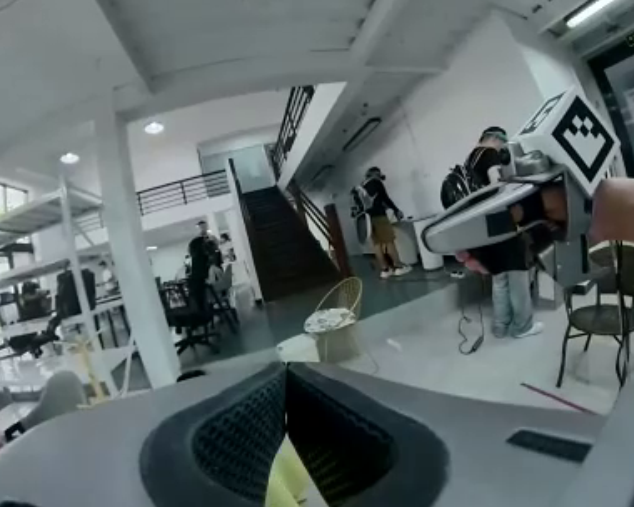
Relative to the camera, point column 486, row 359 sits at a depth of 5.3 ft.
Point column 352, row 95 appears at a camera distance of 8.8 ft.
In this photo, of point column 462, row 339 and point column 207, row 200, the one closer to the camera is point column 462, row 339.
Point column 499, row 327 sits 5.9 ft from the camera.
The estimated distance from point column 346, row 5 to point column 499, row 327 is 9.4 ft.
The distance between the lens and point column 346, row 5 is 5.0 ft.
